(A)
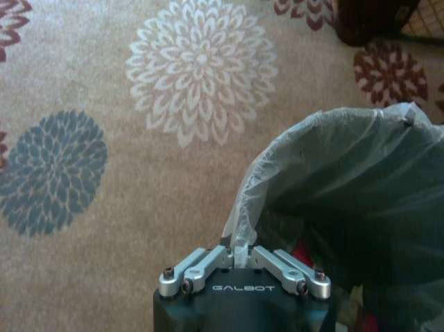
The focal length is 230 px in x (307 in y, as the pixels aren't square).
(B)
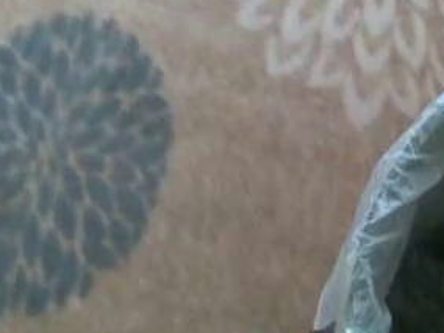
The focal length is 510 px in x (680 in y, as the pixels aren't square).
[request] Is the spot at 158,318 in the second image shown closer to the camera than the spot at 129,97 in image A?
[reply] Yes
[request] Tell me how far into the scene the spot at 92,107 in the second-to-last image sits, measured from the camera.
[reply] 60.6 cm
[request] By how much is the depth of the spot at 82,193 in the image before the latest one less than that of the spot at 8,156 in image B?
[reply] 8.0 cm
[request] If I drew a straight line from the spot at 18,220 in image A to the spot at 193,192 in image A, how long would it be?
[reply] 40.0 cm
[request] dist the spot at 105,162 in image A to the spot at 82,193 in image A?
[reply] 7.6 cm
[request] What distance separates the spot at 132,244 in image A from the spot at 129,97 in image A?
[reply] 30.9 cm
